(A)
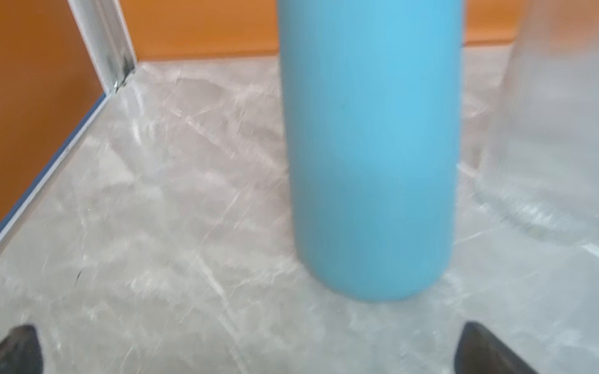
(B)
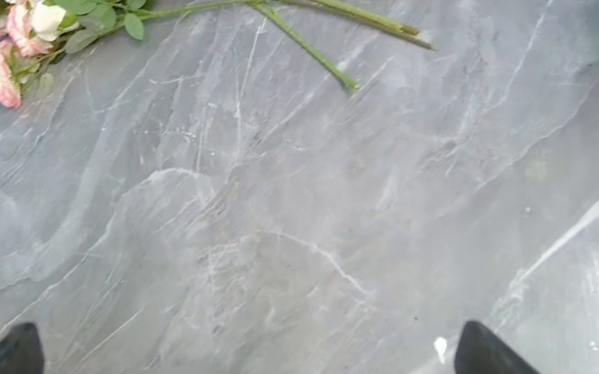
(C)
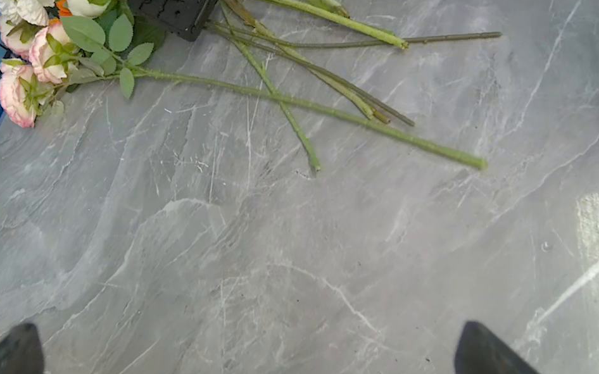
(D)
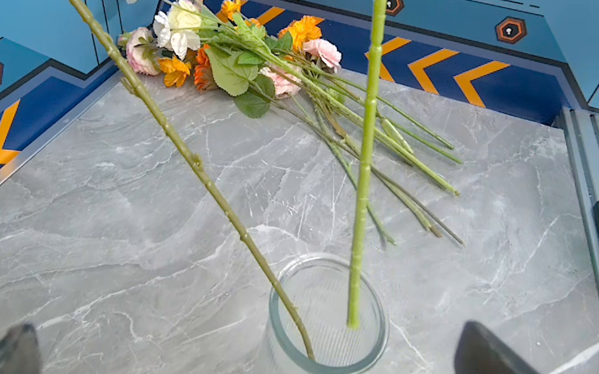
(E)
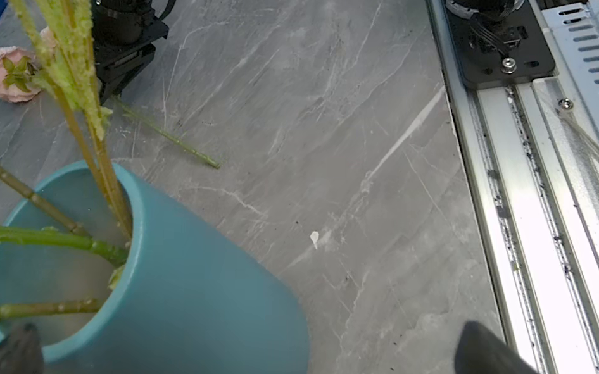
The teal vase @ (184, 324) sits 17.7 cm from the camera.
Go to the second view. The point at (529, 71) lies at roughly 34.5 cm from the camera.
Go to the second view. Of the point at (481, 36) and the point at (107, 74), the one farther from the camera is the point at (107, 74).
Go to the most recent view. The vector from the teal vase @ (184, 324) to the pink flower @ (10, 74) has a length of 52.3 cm.
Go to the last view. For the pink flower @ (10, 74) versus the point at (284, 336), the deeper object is the pink flower @ (10, 74).
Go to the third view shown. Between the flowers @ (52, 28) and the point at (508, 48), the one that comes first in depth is the point at (508, 48).
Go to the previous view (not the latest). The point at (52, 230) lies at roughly 49.0 cm from the camera.
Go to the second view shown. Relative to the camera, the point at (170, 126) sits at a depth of 41.3 cm.
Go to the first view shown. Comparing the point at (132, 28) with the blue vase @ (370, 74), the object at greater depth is the point at (132, 28).
